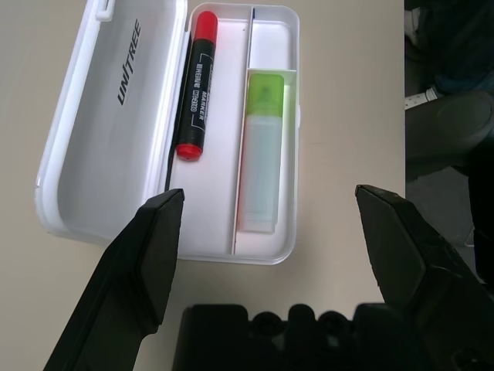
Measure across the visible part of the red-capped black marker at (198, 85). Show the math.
Real size: about 1.6 cm
Edges: (186, 84), (209, 87)
Apparent size = sqrt((209 - 186)^2 + (87 - 84)^2) = 23 px
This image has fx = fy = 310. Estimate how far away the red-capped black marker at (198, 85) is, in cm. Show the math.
Distance from the camera = focal length * real size / apparent size = 310 * 1.6 / 23 = 21.6 cm
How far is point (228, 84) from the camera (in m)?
0.225
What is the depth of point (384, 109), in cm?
22.5
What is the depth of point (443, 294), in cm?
7.3
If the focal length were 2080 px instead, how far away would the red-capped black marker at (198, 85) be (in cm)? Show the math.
Distance from the camera = focal length * real size / apparent size = 2080 * 1.6 / 23 = 144.7 cm
